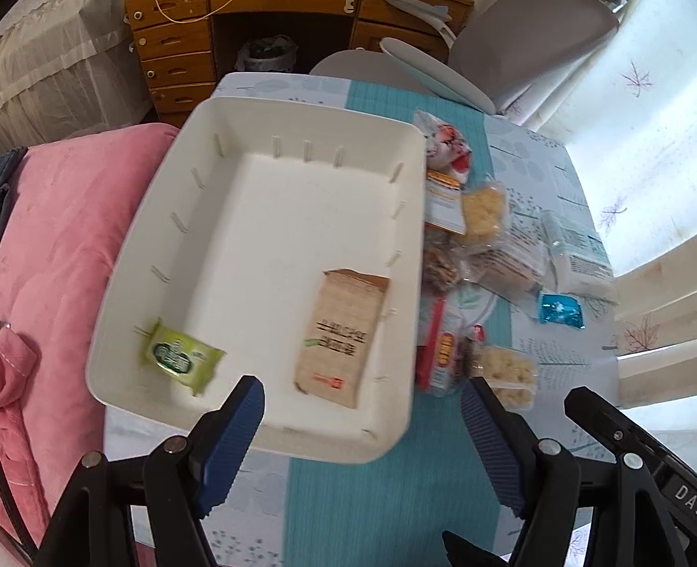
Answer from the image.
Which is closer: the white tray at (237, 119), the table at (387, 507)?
The table.
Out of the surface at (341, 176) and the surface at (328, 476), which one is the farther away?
The surface at (341, 176).
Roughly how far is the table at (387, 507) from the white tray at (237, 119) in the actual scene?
17.7 inches.
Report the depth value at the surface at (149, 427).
9.8 inches.
